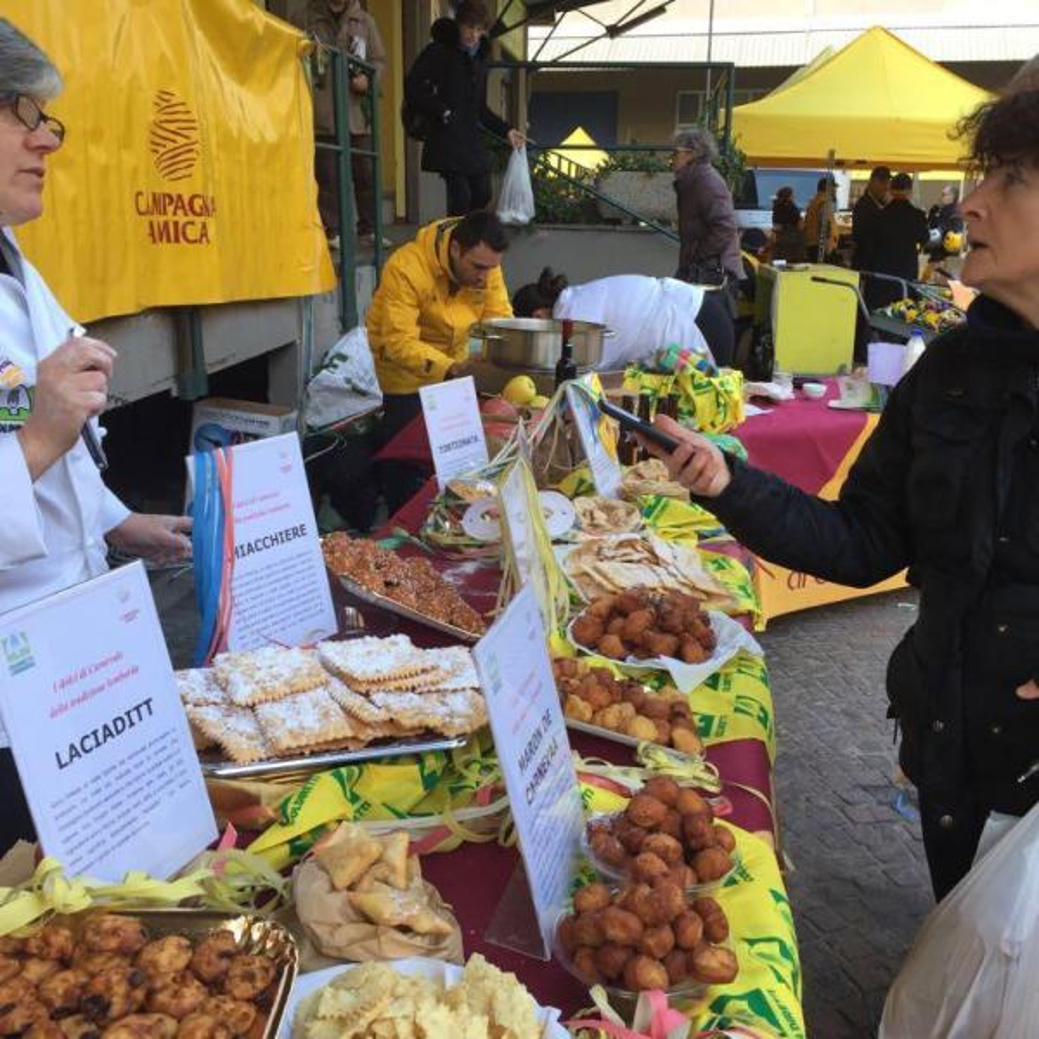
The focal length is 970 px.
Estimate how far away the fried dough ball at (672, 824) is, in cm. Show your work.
Opposite edges: (667, 811), (679, 841)
Physical size ≈ 4.3 cm
Size in pixels = √((679 − 667)² + (841 − 811)²) = 32 px
Depth = focal length × physical size / size in pixels = 970 × 4.3 / 32 = 130.3 cm
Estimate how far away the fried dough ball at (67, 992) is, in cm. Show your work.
Opposite edges: (38, 992), (85, 992)
Physical size ≈ 4.6 cm
Size in pixels = 85 − 38 = 47 px
Depth = focal length × physical size / size in pixels = 970 × 4.6 / 47 = 94.9 cm
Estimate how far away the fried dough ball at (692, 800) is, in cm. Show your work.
Opposite edges: (676, 805), (710, 805)
Physical size ≈ 4.6 cm
Size in pixels = 710 − 676 = 34 px
Depth = focal length × physical size / size in pixels = 970 × 4.6 / 34 = 131.2 cm
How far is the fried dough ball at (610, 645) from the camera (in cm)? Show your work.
Opposite edges: (598, 647), (625, 647)
Physical size ≈ 5.7 cm
Size in pixels = 625 − 598 = 27 px
Depth = focal length × physical size / size in pixels = 970 × 5.7 / 27 = 204.8 cm
